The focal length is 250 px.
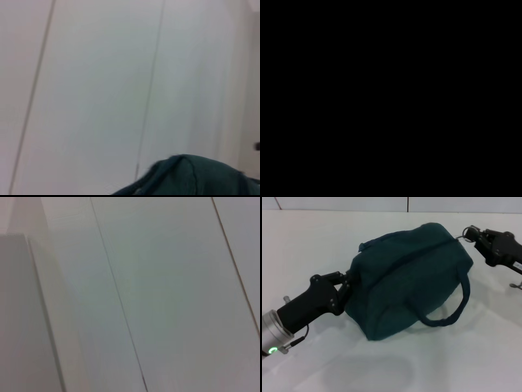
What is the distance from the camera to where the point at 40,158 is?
0.484 metres

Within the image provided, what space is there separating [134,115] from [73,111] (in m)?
0.221

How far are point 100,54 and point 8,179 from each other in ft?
1.062

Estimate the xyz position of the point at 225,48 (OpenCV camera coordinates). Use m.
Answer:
(0.483, -0.249, 1.228)

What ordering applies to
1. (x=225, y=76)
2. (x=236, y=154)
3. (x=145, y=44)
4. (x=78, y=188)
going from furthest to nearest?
(x=236, y=154) → (x=225, y=76) → (x=145, y=44) → (x=78, y=188)

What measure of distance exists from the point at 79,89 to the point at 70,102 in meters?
0.036

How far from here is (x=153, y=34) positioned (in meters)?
0.761

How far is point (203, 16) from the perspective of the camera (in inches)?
40.29

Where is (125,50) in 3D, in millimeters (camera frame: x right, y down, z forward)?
(-6, -129, 662)

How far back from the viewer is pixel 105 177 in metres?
0.628

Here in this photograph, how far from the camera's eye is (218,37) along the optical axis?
115.6 cm

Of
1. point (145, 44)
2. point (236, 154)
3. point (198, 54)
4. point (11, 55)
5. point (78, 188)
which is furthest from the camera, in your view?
point (236, 154)

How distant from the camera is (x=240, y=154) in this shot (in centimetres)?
151.4

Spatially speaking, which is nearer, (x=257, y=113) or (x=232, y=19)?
(x=232, y=19)

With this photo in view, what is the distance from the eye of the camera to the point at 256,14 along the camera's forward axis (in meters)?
1.588

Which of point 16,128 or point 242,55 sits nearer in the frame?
point 16,128

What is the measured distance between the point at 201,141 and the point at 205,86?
24.3cm

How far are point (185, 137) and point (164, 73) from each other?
11.55 inches

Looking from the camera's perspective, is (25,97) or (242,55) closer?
(25,97)

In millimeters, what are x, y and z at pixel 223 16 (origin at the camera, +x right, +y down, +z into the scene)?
(460, -395, 1192)

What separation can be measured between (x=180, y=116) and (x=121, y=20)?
439 mm

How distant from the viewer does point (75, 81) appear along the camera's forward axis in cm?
53.7

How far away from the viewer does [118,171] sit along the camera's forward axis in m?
0.665
